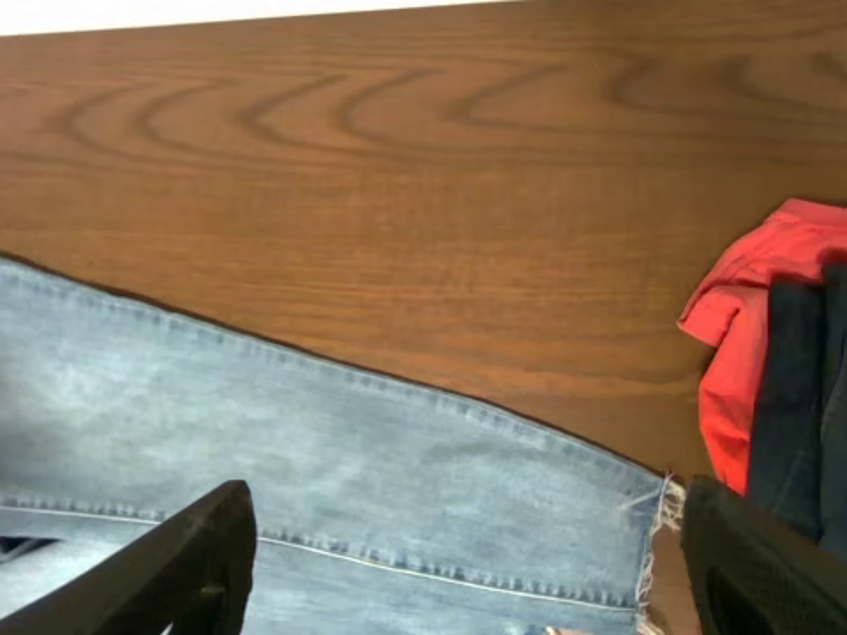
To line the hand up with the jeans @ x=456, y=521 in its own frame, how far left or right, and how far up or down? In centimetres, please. 0.8 left, 26.5 down
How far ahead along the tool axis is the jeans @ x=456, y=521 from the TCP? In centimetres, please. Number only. 27.2
